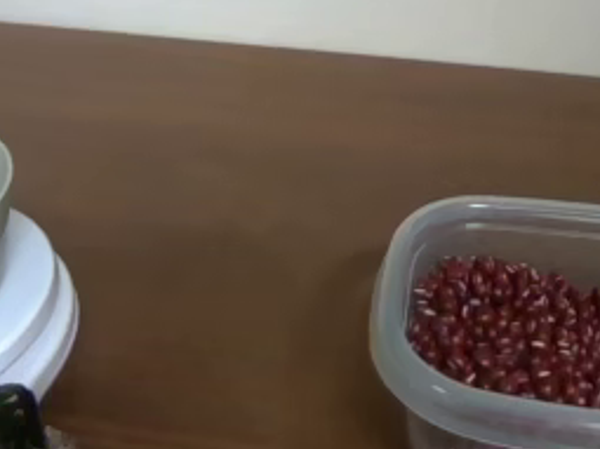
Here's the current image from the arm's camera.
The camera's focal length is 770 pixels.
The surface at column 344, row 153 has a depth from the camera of 0.49 m.
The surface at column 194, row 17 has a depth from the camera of 0.63 m.
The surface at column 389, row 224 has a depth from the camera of 0.43 m.
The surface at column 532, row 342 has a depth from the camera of 0.28 m.
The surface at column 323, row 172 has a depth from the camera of 0.47 m.
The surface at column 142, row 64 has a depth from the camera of 0.60 m.
